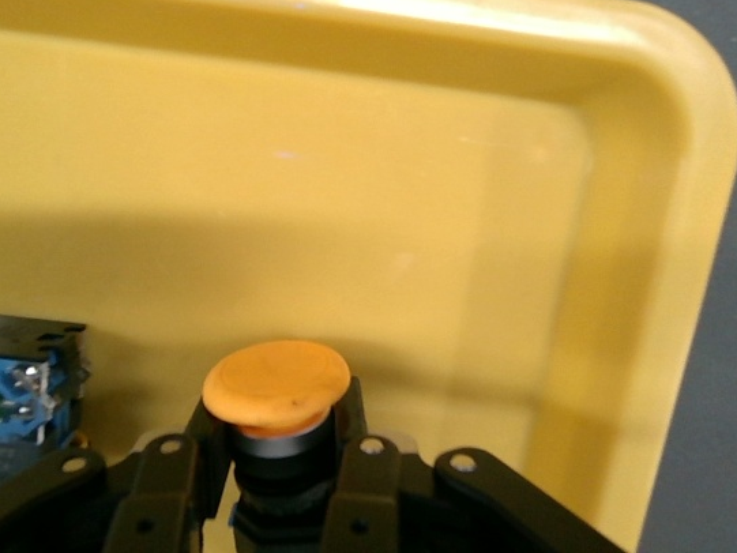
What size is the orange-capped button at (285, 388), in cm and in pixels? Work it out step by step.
Actual span ≈ 3.7 cm
Edge pixels: (203, 388), (348, 388)
Span in the image = 348 - 203 = 145 px
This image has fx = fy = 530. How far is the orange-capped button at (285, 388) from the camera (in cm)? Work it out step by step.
Depth = focal length * actual span / span in the image = 530 * 3.7 / 145 = 13.5 cm
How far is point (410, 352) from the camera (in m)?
0.173
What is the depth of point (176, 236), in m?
0.165
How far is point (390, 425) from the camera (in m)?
0.177
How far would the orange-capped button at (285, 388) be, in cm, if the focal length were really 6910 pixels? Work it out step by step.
Depth = focal length * actual span / span in the image = 6910 * 3.7 / 145 = 176.3 cm
